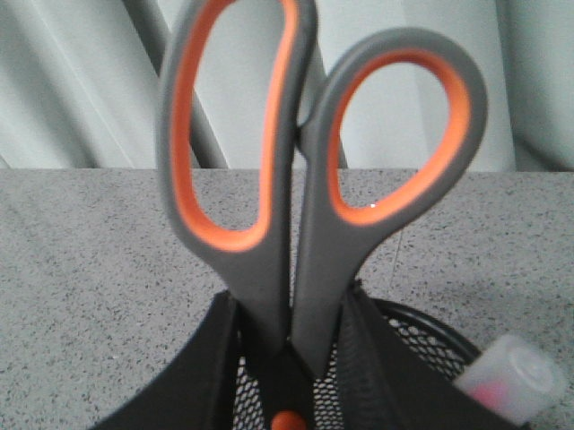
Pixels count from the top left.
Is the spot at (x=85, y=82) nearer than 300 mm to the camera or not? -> no
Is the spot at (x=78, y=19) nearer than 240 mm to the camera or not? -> no
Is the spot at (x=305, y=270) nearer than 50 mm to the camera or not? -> no
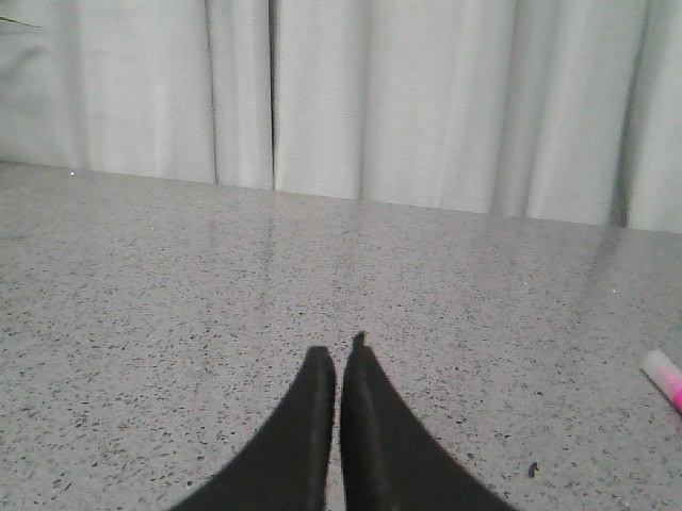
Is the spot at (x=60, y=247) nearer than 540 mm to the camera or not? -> yes
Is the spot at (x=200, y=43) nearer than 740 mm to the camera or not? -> yes
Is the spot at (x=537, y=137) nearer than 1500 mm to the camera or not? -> yes
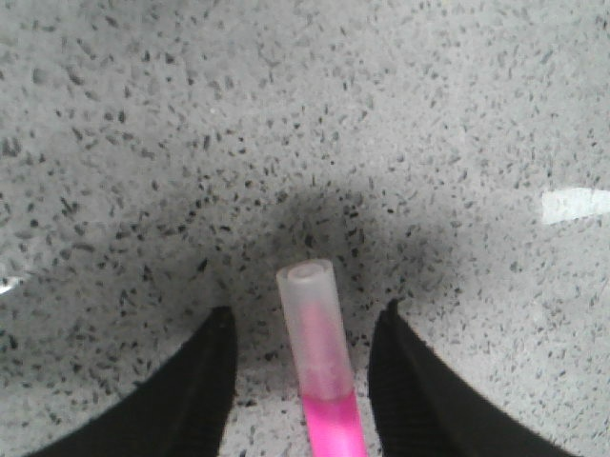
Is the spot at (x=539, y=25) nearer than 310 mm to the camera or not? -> yes
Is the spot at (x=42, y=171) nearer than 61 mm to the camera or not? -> no
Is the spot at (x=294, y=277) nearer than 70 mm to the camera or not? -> no
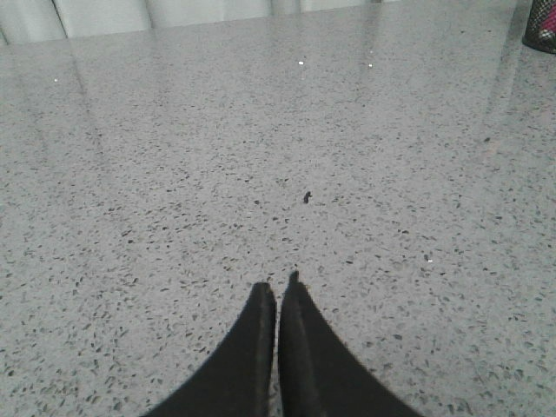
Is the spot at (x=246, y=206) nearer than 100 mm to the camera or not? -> no
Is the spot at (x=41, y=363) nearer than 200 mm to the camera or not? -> yes
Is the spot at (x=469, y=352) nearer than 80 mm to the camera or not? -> no
